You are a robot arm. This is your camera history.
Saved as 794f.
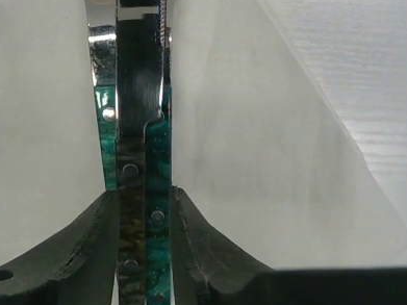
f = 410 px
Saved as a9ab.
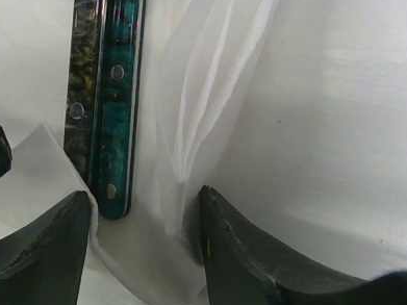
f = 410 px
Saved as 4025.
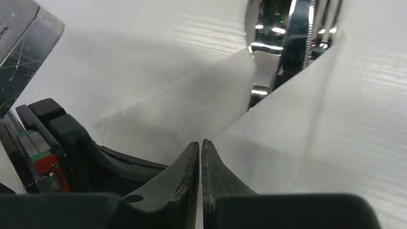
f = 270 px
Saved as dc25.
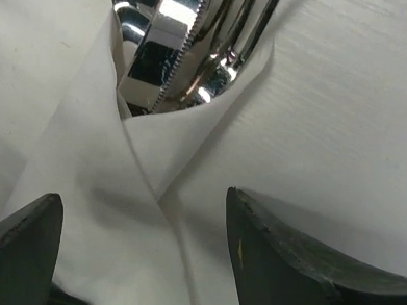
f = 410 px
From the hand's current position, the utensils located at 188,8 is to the right.
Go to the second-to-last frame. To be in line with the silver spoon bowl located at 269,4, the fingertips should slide 0.045 m to the right.
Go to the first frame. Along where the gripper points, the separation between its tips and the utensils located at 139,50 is 0.043 m.
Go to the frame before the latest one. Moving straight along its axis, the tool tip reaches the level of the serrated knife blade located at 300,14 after 0.073 m.
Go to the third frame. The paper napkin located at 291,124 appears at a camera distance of 0.188 m.
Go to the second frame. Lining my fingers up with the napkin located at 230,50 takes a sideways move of 0.031 m to the right.
